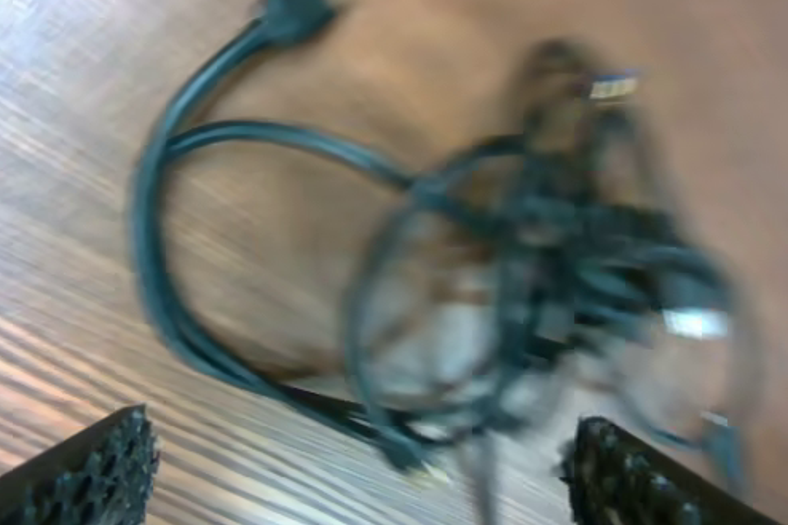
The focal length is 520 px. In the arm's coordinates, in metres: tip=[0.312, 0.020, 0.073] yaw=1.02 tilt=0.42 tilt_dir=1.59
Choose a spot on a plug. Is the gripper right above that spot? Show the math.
Plug: at (300, 3)
Where the gripper would land: (278, 300)
Gap right in the image ≈ 0.009 m
Gap up in the image ≈ 0.091 m
Image right, in the arm's axes = (cos(yaw), sin(yaw)) = (cos(1.02), sin(1.02)) = (0.523, 0.852)
Image up, in the arm's axes = (-sin(yaw), cos(yaw)) = (-0.852, 0.523)
Move = gap right × image right + gap up × image up = 0.009 × (0.523, 0.852) + 0.091 × (-0.852, 0.523) = (-0.073, 0.055) m
Goal = tip + move = (0.312, 0.020) + (-0.073, 0.055) = (0.239, 0.075) m
Distance to move = √((-0.073)² + 0.055²) = 0.091 m
Lined up (within 0.02 m)? 0.091 ≥ 0.02, so no
